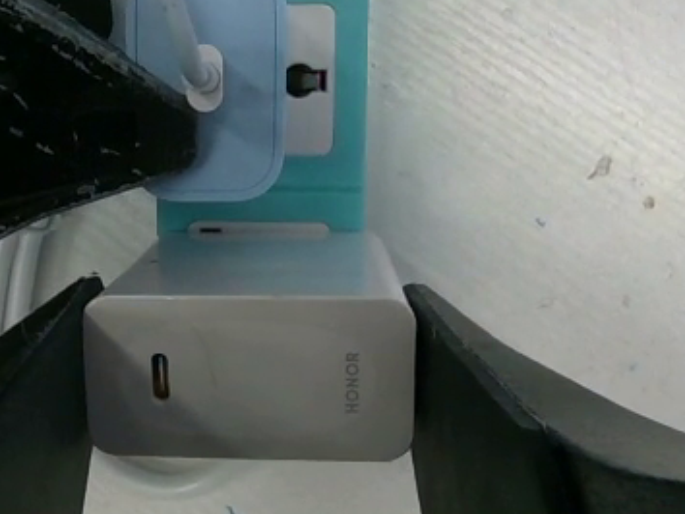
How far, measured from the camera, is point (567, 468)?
2.85 inches

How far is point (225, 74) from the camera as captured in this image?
0.160 m

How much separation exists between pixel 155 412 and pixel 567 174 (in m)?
0.126

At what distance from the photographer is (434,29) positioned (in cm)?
19.5

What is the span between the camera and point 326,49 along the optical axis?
16.6cm

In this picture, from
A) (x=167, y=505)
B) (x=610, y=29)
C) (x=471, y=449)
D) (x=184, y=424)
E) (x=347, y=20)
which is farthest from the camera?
(x=167, y=505)

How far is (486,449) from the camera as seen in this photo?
0.319 feet

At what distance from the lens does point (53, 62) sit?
102 millimetres

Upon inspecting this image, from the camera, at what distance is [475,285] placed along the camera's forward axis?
20.9 cm

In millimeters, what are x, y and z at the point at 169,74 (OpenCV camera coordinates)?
(-36, -38, 155)

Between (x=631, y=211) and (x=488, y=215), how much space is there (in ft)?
0.117

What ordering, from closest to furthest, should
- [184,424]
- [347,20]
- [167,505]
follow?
[184,424] → [347,20] → [167,505]

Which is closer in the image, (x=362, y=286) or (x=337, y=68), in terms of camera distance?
(x=362, y=286)

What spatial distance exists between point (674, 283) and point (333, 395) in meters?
0.119

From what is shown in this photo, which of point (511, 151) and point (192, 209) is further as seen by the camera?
point (511, 151)

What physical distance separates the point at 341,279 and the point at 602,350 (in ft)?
0.343

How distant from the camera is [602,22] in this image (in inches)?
7.61

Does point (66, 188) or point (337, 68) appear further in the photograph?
point (337, 68)

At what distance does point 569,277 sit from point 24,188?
145mm

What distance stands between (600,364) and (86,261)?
14.4cm

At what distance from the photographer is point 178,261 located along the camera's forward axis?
0.477 feet

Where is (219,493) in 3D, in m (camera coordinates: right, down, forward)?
(-0.036, 0.070, 0.225)

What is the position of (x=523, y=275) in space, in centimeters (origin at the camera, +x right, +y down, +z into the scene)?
(4.7, 0.5, 20.8)
